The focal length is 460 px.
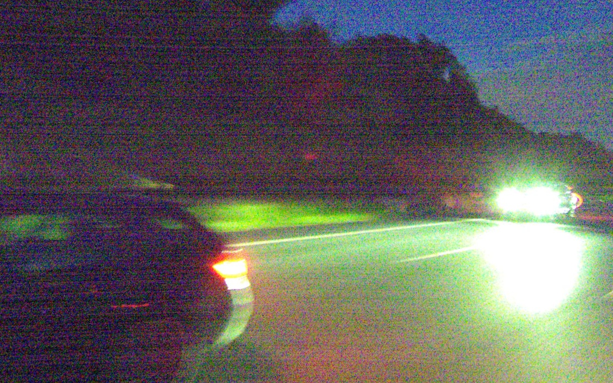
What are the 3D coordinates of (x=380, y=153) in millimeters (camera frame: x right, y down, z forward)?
(4973, -2463, 31315)

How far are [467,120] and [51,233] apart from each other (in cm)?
5321

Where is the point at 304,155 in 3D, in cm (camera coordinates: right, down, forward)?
(-14, -192, 2525)

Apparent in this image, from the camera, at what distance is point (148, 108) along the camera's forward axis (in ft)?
72.4

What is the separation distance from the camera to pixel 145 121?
21.1 meters

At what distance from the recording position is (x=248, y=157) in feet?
73.7

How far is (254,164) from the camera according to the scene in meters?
21.7

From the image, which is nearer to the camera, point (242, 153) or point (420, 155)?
point (242, 153)

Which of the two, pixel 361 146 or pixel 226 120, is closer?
pixel 226 120

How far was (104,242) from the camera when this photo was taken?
12.4 ft

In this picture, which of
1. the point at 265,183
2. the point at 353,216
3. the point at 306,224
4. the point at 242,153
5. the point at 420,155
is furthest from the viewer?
the point at 420,155

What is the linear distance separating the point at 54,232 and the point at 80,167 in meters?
14.5

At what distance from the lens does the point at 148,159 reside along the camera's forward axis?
715 inches

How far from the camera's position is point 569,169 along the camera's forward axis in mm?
59962

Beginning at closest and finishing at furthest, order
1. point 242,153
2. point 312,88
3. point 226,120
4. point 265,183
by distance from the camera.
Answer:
point 265,183
point 242,153
point 226,120
point 312,88

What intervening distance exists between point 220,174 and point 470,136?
3722cm

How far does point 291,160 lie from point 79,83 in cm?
1389

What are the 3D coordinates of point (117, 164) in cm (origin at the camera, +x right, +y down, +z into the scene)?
(-727, -100, 1716)

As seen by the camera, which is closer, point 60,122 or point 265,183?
point 60,122

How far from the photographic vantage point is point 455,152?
40476 millimetres

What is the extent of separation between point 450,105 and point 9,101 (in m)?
55.7

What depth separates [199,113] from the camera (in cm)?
2431

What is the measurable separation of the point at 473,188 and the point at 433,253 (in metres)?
26.0
